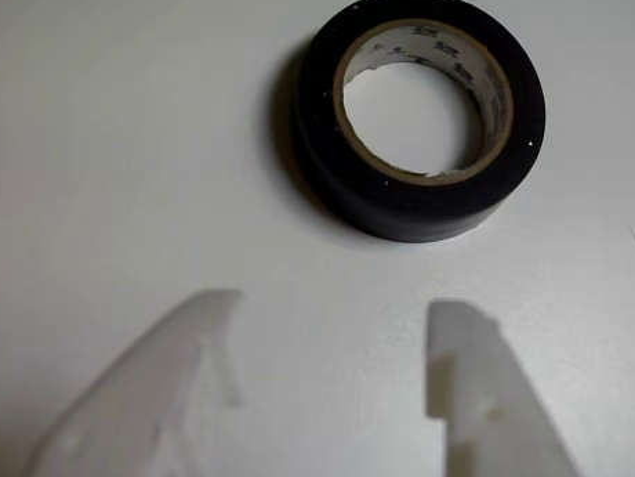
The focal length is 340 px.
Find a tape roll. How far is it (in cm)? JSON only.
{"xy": [412, 202], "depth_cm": 11.9}
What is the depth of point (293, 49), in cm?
14.5
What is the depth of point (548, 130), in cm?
14.8
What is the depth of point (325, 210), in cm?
13.4
